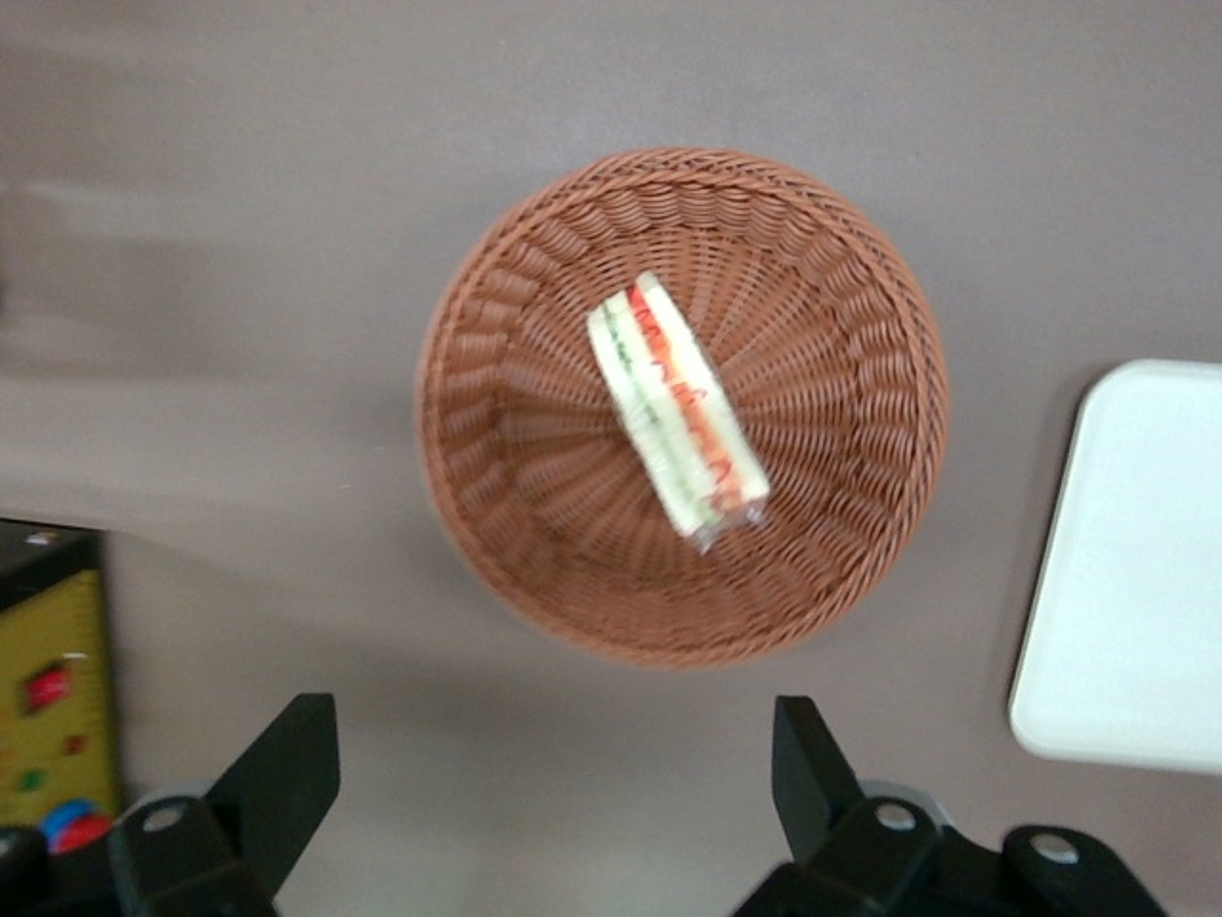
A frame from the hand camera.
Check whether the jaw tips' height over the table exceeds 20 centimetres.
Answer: Yes
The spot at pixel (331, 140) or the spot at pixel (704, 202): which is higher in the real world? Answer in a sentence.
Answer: The one that's higher is the spot at pixel (704, 202).
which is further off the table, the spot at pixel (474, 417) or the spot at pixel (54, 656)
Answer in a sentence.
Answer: Of the spot at pixel (474, 417) and the spot at pixel (54, 656), the spot at pixel (54, 656) is higher.
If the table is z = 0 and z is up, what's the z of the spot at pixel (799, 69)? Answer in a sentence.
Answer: Measured up from the table, the spot at pixel (799, 69) is at 0.0 centimetres.
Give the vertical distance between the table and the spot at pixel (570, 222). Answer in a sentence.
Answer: Relative to the table, the height of the spot at pixel (570, 222) is 4.0 centimetres.
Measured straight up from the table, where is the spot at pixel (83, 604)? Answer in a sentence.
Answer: The spot at pixel (83, 604) is 2.7 centimetres above the table.
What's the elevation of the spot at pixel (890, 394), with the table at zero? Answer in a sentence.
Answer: The spot at pixel (890, 394) is 3.6 centimetres above the table.
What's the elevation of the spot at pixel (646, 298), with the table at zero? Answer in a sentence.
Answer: The spot at pixel (646, 298) is 4.7 centimetres above the table.
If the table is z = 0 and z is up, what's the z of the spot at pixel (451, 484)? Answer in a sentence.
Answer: The spot at pixel (451, 484) is 5.0 centimetres above the table.
